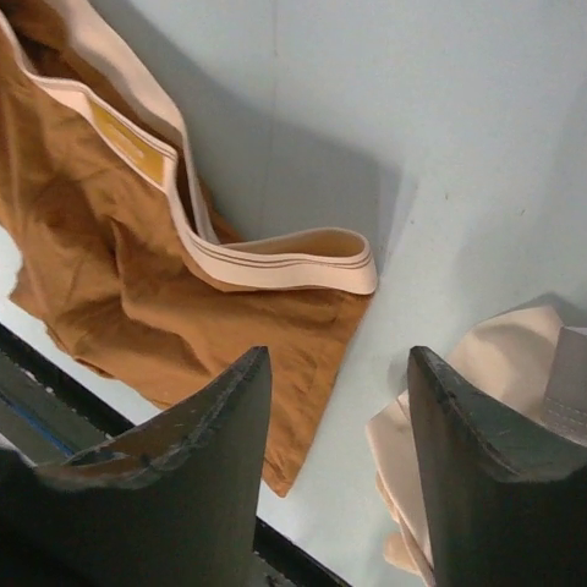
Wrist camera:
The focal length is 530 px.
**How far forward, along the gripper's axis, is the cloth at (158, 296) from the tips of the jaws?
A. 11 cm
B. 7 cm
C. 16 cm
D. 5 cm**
A. 11 cm

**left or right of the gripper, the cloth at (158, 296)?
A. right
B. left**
B. left

